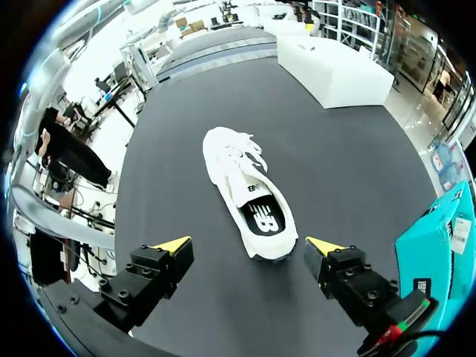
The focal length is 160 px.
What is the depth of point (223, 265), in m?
0.254
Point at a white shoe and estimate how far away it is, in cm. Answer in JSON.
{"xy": [250, 193], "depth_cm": 21.4}
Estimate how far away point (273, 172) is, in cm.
32.0
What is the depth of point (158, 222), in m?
0.305
